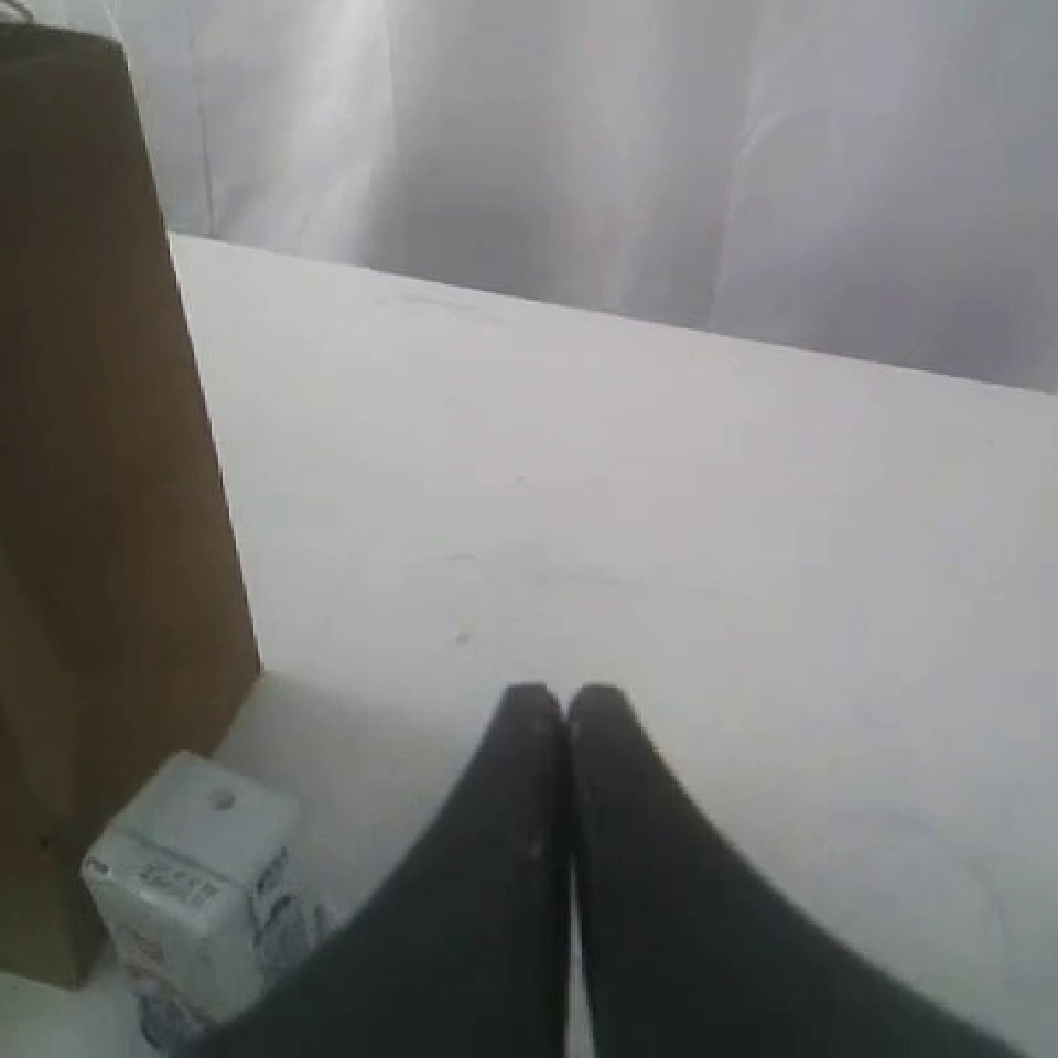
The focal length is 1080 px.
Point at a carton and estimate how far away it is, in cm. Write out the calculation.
Pixel: (197, 893)
Edge pixels: (107, 928), (292, 855)
Span in the image = sqrt((292 - 107)**2 + (928 - 855)**2) = 199 px
True span ~ 5.2 cm
Distance = focal length * true span / span in the image = 1080 * 5.2 / 199 = 28.2 cm
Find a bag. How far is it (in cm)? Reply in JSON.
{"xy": [20, 486], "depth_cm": 27.9}
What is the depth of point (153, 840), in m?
0.288
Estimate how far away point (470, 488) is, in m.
0.577
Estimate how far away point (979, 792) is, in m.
0.447
